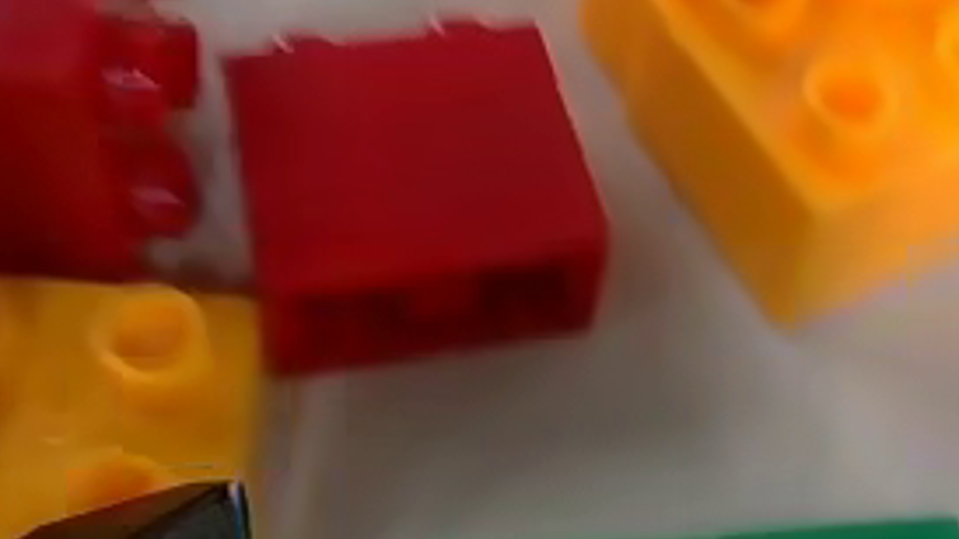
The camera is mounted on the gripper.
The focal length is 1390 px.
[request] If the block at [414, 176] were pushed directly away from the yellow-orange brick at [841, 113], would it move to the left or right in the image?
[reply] left
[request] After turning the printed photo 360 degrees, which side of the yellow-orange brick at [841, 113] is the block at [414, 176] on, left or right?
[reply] left
